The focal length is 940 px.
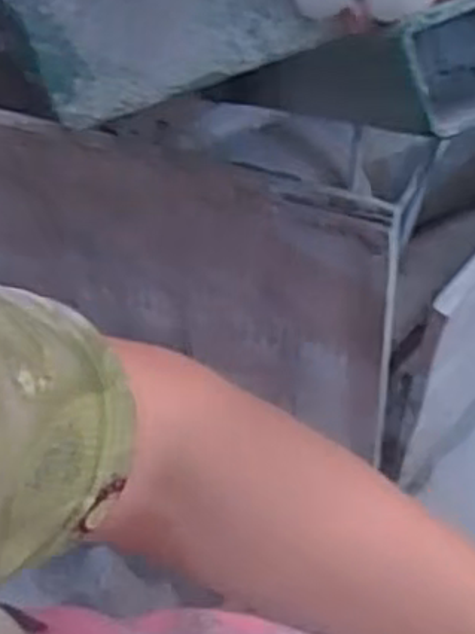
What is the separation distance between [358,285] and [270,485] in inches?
13.38

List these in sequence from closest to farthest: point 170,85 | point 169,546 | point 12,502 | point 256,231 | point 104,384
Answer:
point 12,502 < point 104,384 < point 169,546 < point 170,85 < point 256,231

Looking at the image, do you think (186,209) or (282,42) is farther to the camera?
(186,209)

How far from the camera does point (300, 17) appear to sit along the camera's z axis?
38.4cm

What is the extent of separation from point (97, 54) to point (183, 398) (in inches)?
5.65

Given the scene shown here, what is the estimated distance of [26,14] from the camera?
0.36m

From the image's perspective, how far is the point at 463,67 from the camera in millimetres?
443

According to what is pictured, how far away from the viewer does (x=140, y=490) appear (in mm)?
329

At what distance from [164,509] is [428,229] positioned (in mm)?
1226

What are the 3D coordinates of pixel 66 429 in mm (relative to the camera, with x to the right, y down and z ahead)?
(-49, 31, 281)

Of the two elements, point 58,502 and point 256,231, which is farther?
point 256,231

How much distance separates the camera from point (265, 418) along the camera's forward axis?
1.135 feet

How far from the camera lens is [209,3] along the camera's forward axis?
37.6 cm

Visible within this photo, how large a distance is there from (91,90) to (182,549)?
179 mm

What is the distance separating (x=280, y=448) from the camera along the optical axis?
340mm

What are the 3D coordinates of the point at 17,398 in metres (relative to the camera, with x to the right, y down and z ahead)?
(-0.059, 0.021, 0.265)

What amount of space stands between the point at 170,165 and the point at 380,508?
34.9 cm

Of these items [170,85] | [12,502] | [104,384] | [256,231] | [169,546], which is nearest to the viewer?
[12,502]

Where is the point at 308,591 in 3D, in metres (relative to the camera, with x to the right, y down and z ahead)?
(0.025, 0.094, 0.340)

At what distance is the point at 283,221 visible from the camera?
62.2 centimetres

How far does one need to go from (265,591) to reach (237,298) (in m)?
0.40

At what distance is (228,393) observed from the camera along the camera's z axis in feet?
1.14

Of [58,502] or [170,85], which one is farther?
[170,85]
